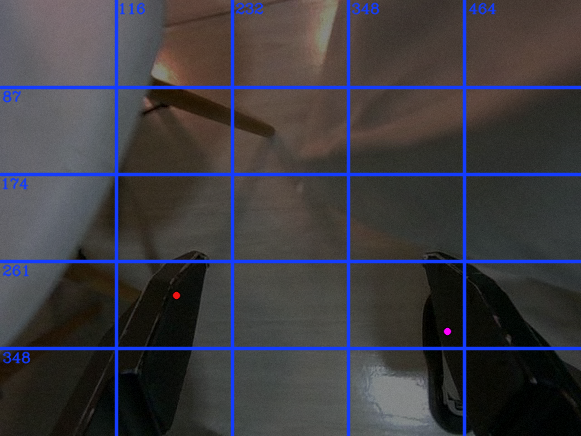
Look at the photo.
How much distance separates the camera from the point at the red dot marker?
8.3 centimetres
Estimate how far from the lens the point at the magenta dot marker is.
9.7 centimetres
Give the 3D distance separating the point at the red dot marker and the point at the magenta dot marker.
7.0 centimetres
